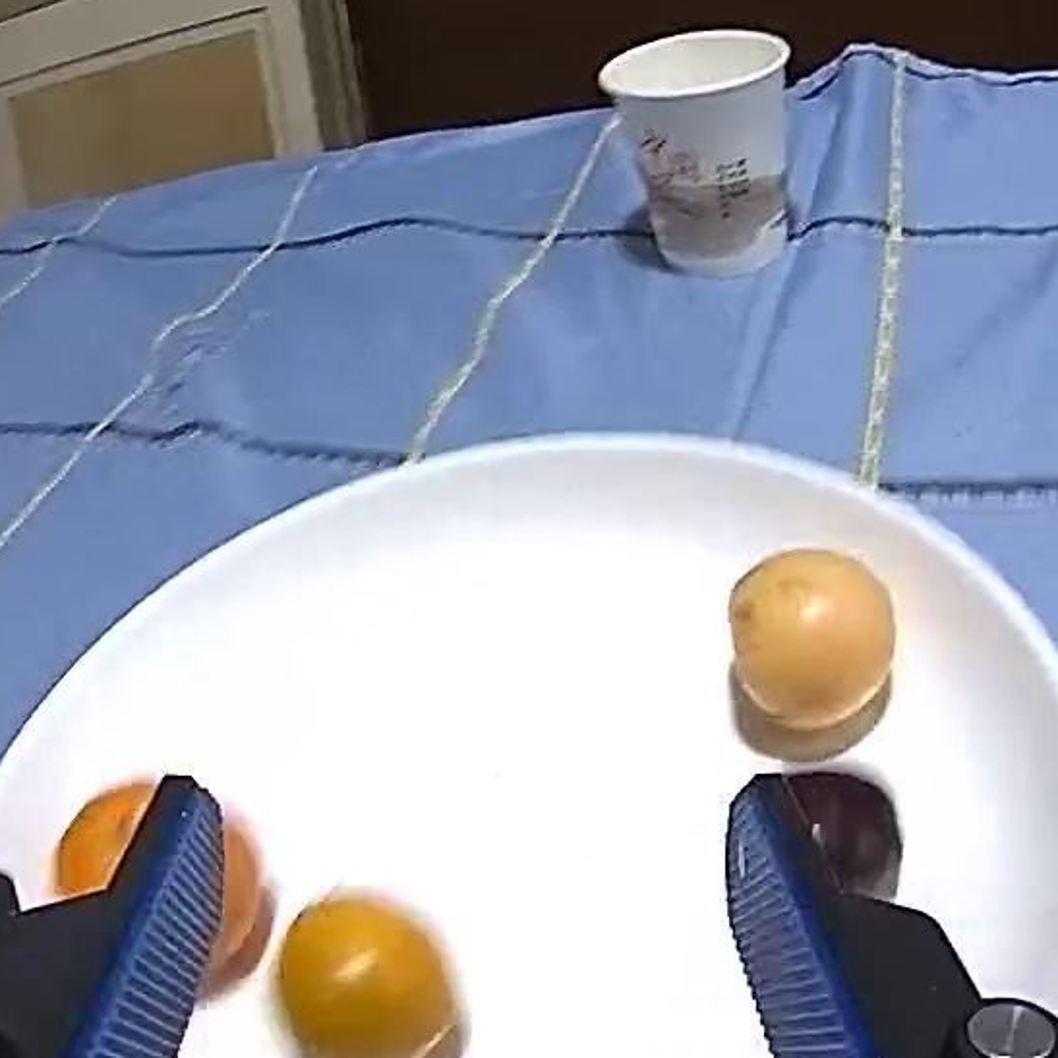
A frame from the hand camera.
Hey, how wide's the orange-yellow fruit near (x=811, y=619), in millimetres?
36 millimetres.
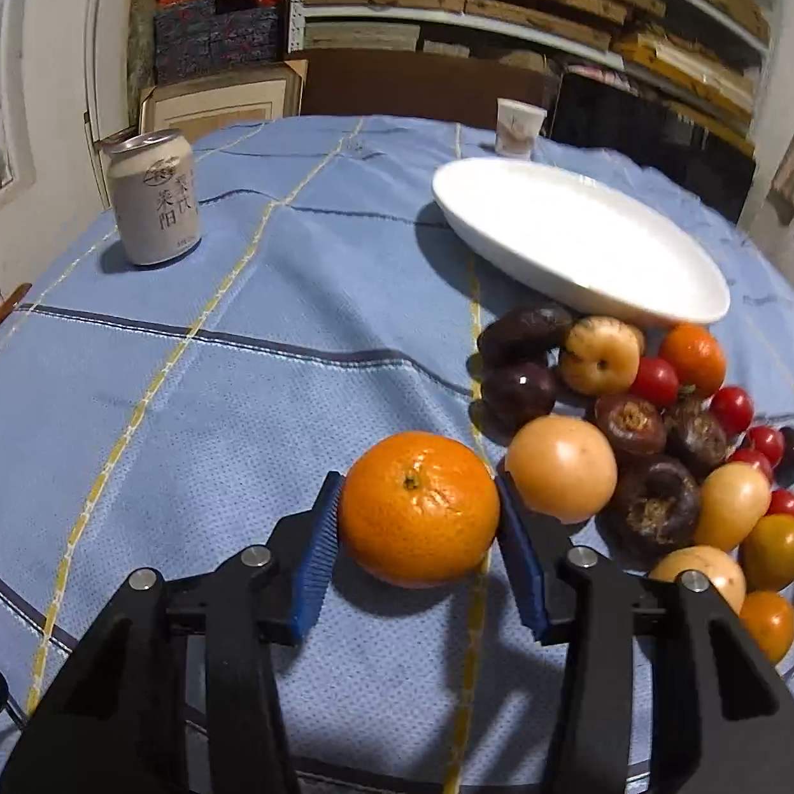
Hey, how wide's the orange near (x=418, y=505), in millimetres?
44 millimetres.
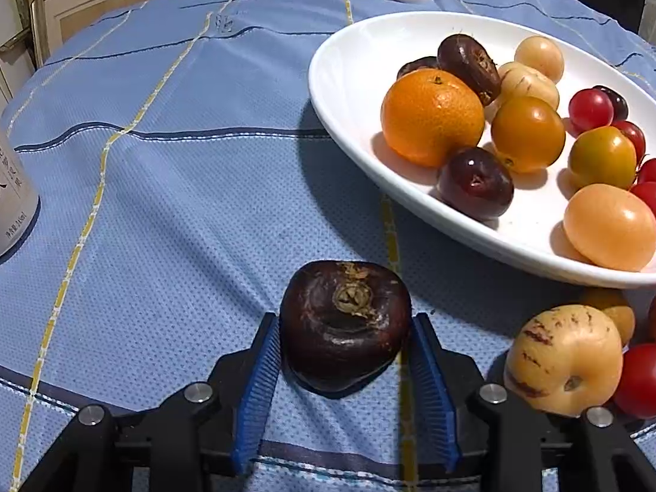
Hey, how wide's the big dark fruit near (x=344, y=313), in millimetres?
40 millimetres.
